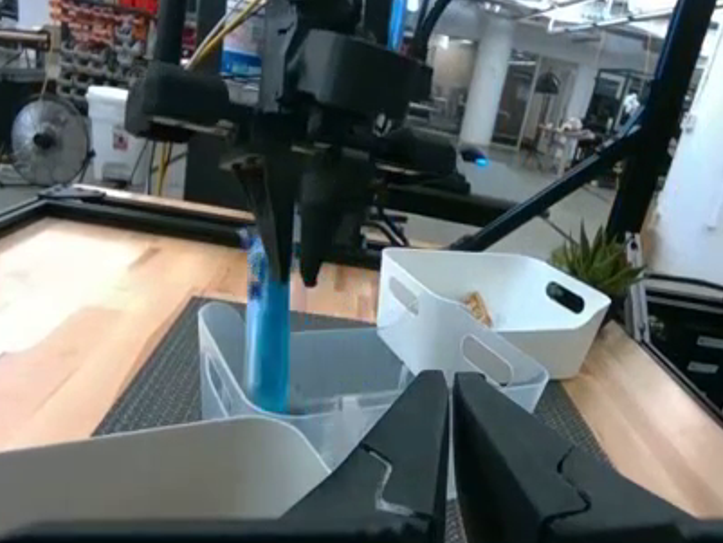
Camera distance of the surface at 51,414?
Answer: Approx. 15.8 inches
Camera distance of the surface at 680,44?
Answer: Approx. 25.6 inches
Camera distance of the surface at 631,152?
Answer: Approx. 27.7 inches
